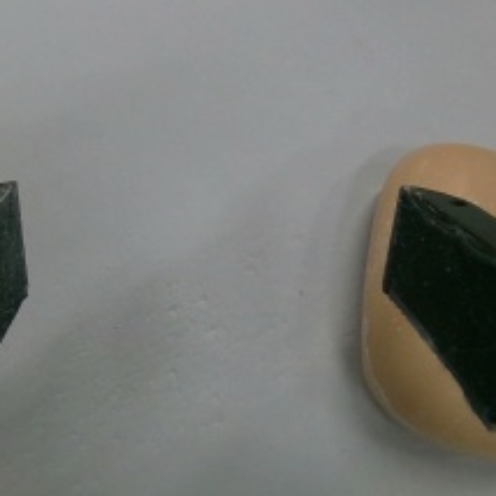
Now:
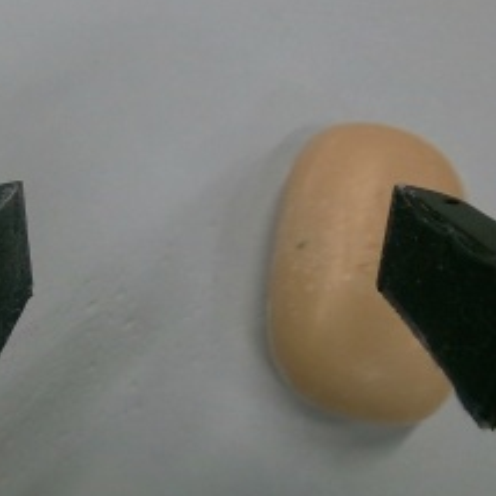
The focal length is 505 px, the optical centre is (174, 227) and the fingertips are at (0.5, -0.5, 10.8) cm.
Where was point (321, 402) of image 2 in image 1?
[425, 427]
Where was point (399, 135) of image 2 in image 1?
[490, 157]
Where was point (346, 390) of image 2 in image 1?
[456, 416]
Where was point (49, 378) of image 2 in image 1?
[126, 382]
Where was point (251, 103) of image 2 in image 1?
[333, 123]
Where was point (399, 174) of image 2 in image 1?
[487, 193]
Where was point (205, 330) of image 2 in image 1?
[291, 344]
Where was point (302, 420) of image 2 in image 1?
[403, 448]
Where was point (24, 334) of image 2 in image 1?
[102, 334]
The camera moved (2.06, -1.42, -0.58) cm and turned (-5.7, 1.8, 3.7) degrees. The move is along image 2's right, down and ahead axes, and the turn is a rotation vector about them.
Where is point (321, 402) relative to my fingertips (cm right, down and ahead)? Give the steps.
Same point in image 1: (425, 427)
Lens distortion: small
Corrected for the turn = (425, 427) rotated by (5.7, -1.8, -3.7) degrees = (408, 353)
Shift in x = 408 - 321 = 87 px
Pixels from centre = 408 - 174 = 234 px
Depth = (focal length · move right - pixels from centre · move ahead) / shift = (505 · 2.06 - 234 · (-0.58)) / 87 = (1040.3 - (-135.72)) / 87 = 1176.02 / 87 = 13.5 cm
Right of the camera = (x - centre x) · depth / focal length = (321 - 174) · 13.5 / 505 = 3.9 cm
Down from the camera = (y - centre y) · depth / focal length = (402 - 227) · 13.5 / 505 = 4.7 cm
From the fingertips = (right, down, depth) - fingertips = (3.9, 4.7, 13.5) - (0.5, -0.5, 10.8) = (3.4, 5.2, 2.7) cm
Would the fingertips close on that exact spot? no
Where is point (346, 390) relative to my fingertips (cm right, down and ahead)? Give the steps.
Same point in image 1: (456, 416)
Lens distortion: small
Corrected for the turn = (456, 416) rotated by (5.7, -1.8, -3.7) degrees = (437, 341)
Shift in x = 437 - 346 = 91 px
Pixels from centre = 437 - 174 = 263 px
Depth = (focal length · move right - pixels from centre · move ahead) / shift = (505 · 2.06 - 263 · (-0.58)) / 91 = (1040.3 - (-152.54)) / 91 = 1192.84 / 91 = 13.1 cm
Right of the camera = (x - centre x) · depth / focal length = (346 - 174) · 13.1 / 505 = 4.5 cm
Down from the camera = (y - centre y) · depth / focal length = (390 - 227) · 13.1 / 505 = 4.2 cm
From the fingertips = (right, down, depth) - fingertips = (4.5, 4.2, 13.1) - (0.5, -0.5, 10.8) = (4.0, 4.7, 2.3) cm
Would the fingertips close on that exact spot? no
